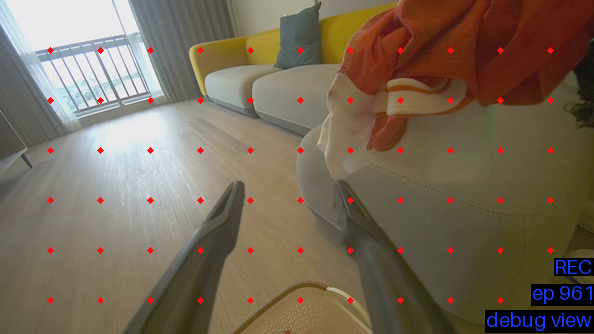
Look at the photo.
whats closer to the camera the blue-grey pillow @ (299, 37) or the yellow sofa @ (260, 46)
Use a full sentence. Between the blue-grey pillow @ (299, 37) and the yellow sofa @ (260, 46), the lens is nearest to the blue-grey pillow.
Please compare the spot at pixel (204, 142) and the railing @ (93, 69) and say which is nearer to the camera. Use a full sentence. Weighing the spot at pixel (204, 142) against the railing @ (93, 69) for camera distance, the nearer is the spot at pixel (204, 142).
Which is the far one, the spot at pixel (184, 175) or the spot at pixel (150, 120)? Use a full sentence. Between the spot at pixel (184, 175) and the spot at pixel (150, 120), the more distant from the lens is the spot at pixel (150, 120).
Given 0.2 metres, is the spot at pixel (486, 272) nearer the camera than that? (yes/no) No.
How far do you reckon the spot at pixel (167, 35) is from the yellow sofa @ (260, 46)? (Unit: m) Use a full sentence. Going straight from the spot at pixel (167, 35) to the yellow sofa @ (260, 46) covers 1.58 metres.
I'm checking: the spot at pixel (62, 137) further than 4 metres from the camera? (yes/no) No.
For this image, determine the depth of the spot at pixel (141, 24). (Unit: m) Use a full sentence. From the viewpoint of this photo, the spot at pixel (141, 24) is 2.87 metres away.
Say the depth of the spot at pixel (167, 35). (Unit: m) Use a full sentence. Along the camera's viewing axis, the spot at pixel (167, 35) is 3.09 metres out.
